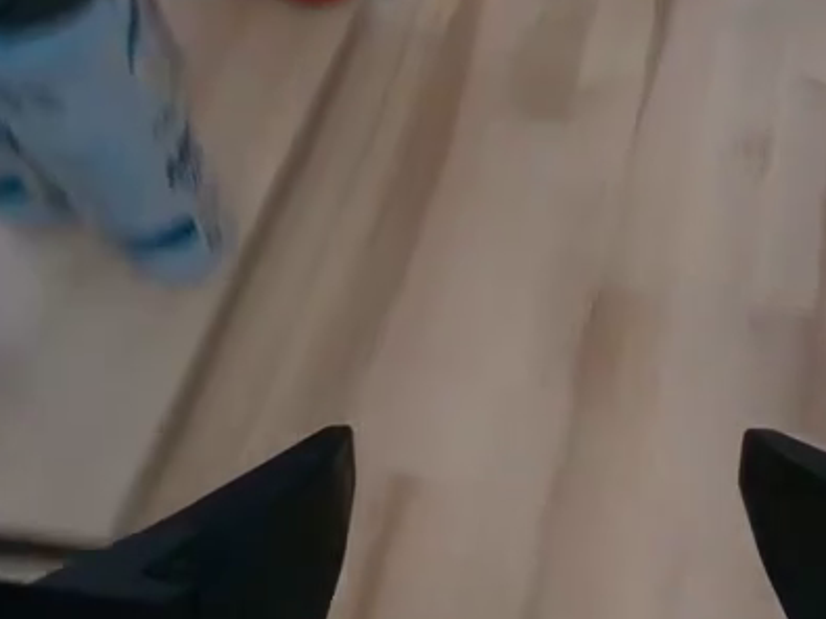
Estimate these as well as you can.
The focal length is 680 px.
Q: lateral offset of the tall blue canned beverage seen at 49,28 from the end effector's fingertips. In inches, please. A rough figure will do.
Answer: 5 inches left
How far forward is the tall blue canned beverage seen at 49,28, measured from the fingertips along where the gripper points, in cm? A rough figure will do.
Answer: approximately 11 centimeters
